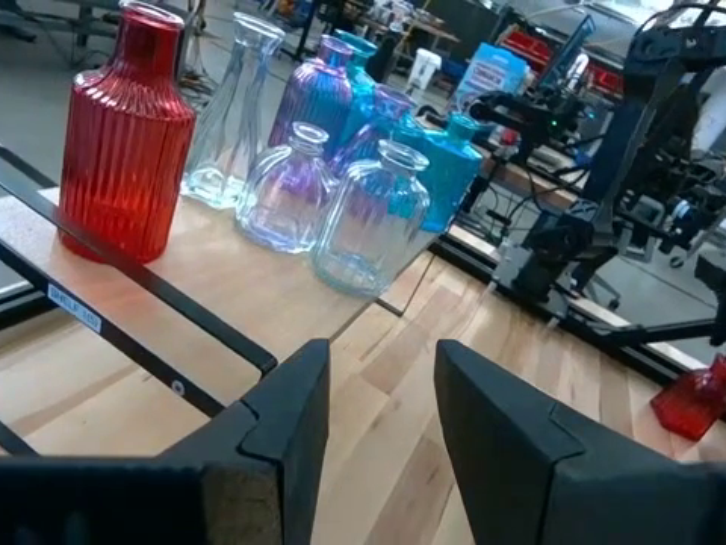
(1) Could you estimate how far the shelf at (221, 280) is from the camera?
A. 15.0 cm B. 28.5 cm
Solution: B.
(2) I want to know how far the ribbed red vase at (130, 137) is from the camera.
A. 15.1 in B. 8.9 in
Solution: B.
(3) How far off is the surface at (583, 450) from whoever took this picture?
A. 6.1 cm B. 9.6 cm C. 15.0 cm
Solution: A.
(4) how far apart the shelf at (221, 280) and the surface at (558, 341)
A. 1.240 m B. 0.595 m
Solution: B.
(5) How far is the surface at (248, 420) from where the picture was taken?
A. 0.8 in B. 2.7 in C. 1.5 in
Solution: B.
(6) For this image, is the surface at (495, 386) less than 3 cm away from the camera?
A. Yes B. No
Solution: B.
